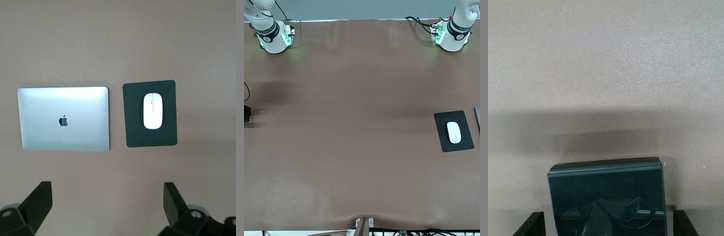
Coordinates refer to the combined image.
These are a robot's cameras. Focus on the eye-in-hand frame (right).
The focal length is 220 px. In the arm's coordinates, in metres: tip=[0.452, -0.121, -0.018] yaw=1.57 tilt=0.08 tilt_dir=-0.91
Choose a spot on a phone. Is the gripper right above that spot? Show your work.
Phone: pixel (608, 197)
Going straight down, the gripper lands at: (609, 215)
Gap right in the picture ~ 0.004 m
Gap up in the picture ~ 0.028 m
Picture right, in the arm's axes = (cos(yaw), sin(yaw)) = (cos(1.57), sin(1.57)) = (0.001, 1.000)
Picture up, in the arm's axes = (-sin(yaw), cos(yaw)) = (-1.000, 0.001)
Move = gap right * picture right + gap up * picture up = 0.004 * (0.001, 1.000) + 0.028 * (-1.000, 0.001) = (-0.028, 0.004) m
Target = tip + move = (0.452, -0.121) + (-0.028, 0.004) = (0.424, -0.117) m
Length of the move = sqrt((-0.028)**2 + 0.004**2) = 0.028 m
Lined up (within 0.02 m)? 0.028 >= 0.02, so no
